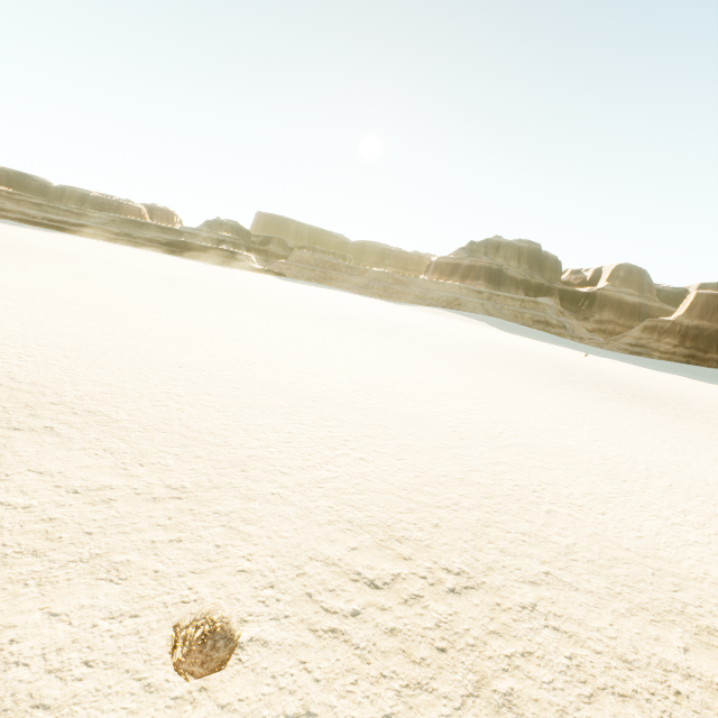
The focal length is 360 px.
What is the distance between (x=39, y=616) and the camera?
2.87 metres

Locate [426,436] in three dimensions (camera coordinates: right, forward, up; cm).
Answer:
(157, 829, -180)

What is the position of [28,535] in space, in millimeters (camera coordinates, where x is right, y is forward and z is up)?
(-3286, 3570, -1757)

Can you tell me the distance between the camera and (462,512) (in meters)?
5.57

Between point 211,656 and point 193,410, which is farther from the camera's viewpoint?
point 193,410

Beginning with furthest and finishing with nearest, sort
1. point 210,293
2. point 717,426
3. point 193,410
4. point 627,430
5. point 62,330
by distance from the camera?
point 210,293
point 717,426
point 627,430
point 62,330
point 193,410

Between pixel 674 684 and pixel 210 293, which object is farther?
pixel 210 293

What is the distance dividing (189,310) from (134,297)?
307 centimetres

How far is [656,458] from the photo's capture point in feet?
33.9

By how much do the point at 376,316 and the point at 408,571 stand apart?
36.3 meters

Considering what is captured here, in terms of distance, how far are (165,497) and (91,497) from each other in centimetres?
79

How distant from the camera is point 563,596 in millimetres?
4266

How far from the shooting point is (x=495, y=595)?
407cm

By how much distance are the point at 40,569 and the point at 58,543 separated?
0.32 meters

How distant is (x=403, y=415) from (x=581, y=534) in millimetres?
4610

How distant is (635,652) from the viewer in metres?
3.70

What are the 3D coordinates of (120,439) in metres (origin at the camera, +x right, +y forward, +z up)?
(-3.71, 5.59, -1.25)

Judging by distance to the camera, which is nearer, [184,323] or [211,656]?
[211,656]

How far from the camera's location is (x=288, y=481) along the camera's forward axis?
540 centimetres

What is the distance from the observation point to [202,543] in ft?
12.9

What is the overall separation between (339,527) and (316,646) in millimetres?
1573

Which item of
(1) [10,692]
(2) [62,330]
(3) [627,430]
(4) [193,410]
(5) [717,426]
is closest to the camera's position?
(1) [10,692]

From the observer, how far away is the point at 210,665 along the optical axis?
252 centimetres
